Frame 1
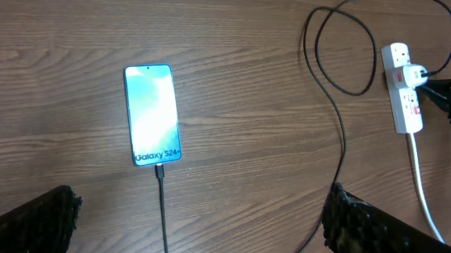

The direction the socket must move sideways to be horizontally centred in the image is left.
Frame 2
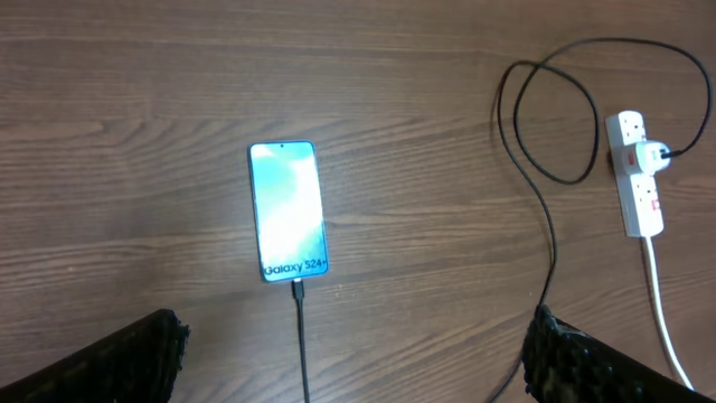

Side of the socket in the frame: right.
